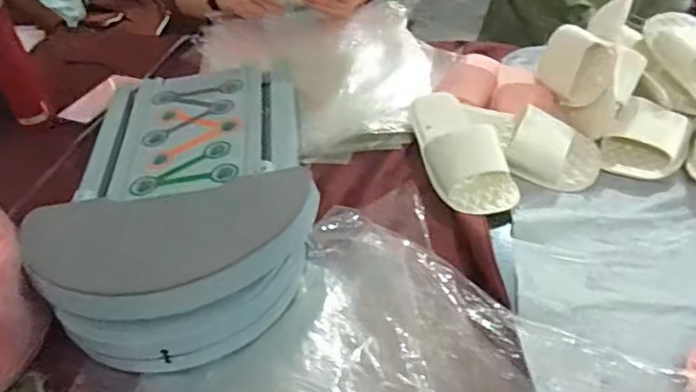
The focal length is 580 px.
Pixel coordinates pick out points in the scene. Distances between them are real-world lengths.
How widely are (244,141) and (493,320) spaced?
400 mm

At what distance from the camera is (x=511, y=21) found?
4.711ft

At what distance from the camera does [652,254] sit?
66.6 cm

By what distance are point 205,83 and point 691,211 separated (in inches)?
27.49

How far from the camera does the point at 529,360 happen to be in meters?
0.553

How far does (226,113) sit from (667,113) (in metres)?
0.603

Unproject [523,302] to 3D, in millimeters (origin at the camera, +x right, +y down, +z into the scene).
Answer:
(191, 116, 628)

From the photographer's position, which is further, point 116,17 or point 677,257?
point 116,17

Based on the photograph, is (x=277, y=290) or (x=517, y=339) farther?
(x=277, y=290)

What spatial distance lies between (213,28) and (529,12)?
0.744 metres

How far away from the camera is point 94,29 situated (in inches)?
66.89

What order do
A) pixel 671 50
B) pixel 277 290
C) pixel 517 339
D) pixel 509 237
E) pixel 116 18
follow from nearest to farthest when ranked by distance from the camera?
pixel 517 339
pixel 277 290
pixel 509 237
pixel 671 50
pixel 116 18

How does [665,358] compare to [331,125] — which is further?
[331,125]

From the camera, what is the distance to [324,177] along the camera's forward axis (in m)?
0.818

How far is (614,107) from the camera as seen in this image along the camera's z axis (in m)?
0.750

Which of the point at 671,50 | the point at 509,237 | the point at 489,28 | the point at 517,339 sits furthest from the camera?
the point at 489,28

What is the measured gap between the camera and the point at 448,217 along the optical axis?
0.730 meters

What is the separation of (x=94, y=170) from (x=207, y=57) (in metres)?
0.340

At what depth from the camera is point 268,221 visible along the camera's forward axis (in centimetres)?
61.3

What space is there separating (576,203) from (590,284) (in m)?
0.127

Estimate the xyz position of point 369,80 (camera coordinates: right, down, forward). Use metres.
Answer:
(0.034, -0.181, 0.910)

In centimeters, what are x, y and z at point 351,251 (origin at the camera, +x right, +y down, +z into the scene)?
(0.4, 6.7, 68.5)

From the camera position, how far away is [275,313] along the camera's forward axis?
62.3 cm
